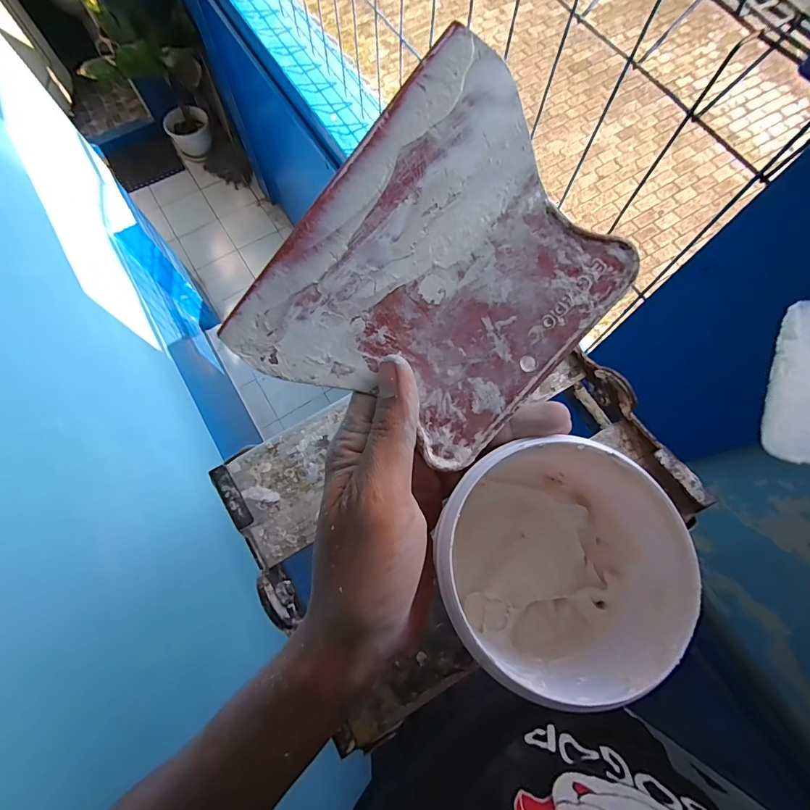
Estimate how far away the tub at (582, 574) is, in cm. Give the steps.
Edge pixels: (569, 435), (569, 712)
True size ≈ 15.2 cm
Size in pixels = 712 − 435 = 277 px
Focal length ≈ 410 px
Distance from the camera = focal length × true size / size in pixels = 410 × 15.2 / 277 = 22.5 cm
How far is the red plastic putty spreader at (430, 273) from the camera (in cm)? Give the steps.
Edge pixels: (494, 51), (255, 369)
True size ≈ 18.1 cm
Size in pixels = √((494 − 255)² + (369 − 51)²) = 398 px
Distance from the camera = focal length × true size / size in pixels = 410 × 18.1 / 398 = 18.6 cm
